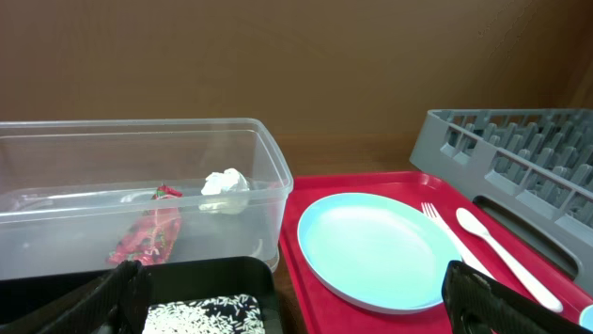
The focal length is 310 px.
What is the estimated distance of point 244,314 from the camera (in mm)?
270

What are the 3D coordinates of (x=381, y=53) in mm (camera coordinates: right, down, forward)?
(173, -232, 620)

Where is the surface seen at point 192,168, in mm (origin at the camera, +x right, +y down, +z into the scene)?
(-145, 3, 425)

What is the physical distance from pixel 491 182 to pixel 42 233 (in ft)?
1.682

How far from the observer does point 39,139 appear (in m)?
0.349

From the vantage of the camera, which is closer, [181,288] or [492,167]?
[181,288]

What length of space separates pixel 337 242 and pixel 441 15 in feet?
1.762

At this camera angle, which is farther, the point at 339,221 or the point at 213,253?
the point at 339,221

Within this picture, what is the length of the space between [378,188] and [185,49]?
394 mm

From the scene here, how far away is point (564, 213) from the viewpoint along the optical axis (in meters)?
0.355

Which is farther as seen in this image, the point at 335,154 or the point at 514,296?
the point at 335,154

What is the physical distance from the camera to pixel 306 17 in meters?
0.547

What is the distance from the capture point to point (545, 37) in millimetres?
723

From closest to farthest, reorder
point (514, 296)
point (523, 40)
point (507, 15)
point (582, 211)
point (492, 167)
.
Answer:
point (514, 296)
point (582, 211)
point (492, 167)
point (507, 15)
point (523, 40)

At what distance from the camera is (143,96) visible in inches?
20.88

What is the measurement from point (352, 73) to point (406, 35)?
134 millimetres

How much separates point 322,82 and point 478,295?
57.5cm

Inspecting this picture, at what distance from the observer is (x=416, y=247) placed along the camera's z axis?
364 millimetres

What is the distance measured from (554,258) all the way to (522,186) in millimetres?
91

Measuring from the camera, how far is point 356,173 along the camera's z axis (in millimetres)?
529

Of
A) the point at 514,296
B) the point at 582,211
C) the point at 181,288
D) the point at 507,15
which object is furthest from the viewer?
the point at 507,15

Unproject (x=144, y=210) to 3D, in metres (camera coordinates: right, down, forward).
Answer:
(-0.119, 0.034, 0.238)

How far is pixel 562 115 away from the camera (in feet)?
2.204
